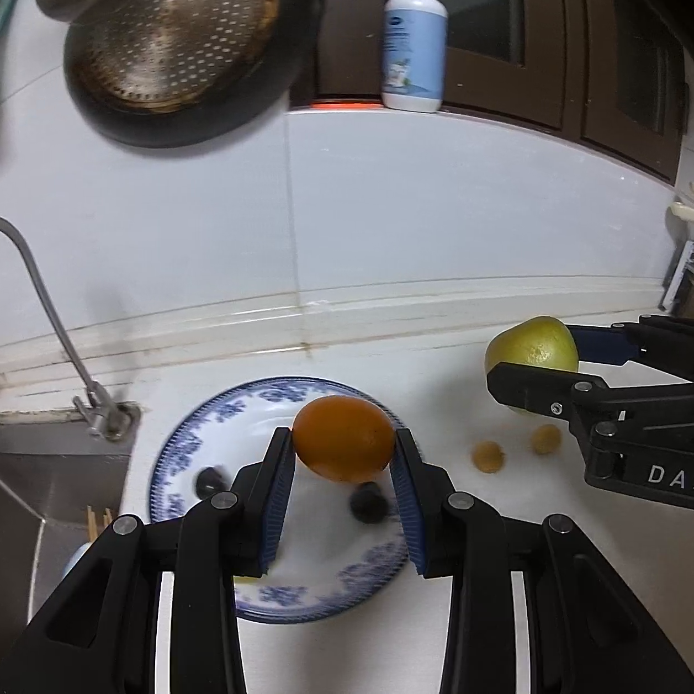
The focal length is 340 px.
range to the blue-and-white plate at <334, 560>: 19.8 centimeters
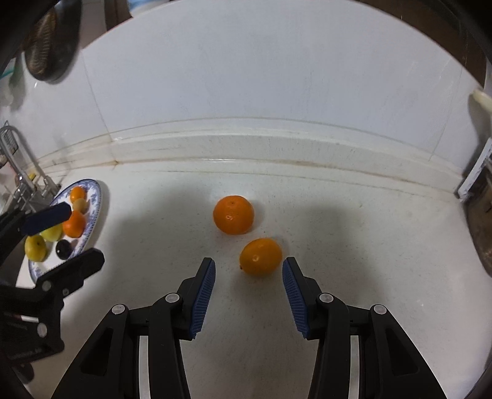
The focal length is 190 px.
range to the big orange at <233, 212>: 17.5 centimeters
